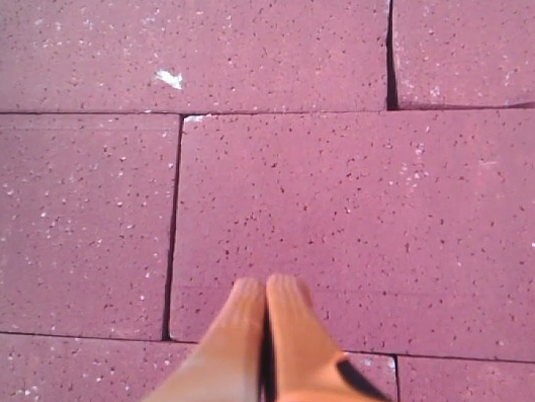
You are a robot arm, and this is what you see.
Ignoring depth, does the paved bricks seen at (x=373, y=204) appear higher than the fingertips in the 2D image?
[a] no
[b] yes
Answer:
[b] yes
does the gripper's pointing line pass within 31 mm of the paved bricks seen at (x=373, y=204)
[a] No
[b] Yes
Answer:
[a] No
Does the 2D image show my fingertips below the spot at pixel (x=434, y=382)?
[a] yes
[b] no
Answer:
[b] no
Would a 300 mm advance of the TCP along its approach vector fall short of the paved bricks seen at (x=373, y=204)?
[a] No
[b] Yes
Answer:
[a] No
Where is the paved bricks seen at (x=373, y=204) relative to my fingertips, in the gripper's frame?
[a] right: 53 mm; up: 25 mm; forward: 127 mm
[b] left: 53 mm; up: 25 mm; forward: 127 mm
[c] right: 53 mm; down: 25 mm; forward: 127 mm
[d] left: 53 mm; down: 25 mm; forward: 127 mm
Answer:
[c] right: 53 mm; down: 25 mm; forward: 127 mm
